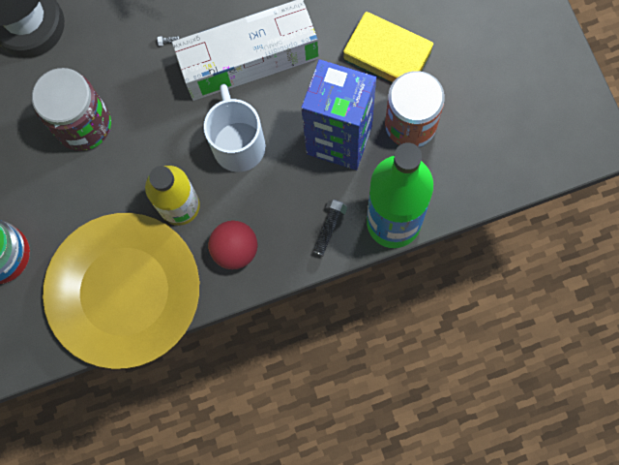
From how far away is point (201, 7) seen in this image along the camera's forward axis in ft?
4.697

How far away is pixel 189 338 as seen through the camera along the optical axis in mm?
2041

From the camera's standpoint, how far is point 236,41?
134.3 cm

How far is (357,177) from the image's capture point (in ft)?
4.476

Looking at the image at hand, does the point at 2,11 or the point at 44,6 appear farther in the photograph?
the point at 44,6

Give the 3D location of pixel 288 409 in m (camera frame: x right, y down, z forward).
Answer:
(-0.043, 0.365, 2.000)

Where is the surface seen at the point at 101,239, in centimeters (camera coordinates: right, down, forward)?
(-29.0, 1.0, 134.5)

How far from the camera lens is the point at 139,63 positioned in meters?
1.415

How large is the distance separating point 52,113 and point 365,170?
0.432m

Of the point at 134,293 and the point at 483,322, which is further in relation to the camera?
the point at 483,322

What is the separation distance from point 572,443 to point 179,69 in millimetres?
1129

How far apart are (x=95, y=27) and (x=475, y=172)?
596mm

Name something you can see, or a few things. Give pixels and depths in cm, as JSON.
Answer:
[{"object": "can", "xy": [414, 108], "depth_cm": 126.9}]

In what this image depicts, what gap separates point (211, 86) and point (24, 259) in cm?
35.3

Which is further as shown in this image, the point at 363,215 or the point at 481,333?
the point at 481,333

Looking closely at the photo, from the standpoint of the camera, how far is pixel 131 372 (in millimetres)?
2029

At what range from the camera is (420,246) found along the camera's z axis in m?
1.349

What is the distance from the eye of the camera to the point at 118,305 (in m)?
1.330
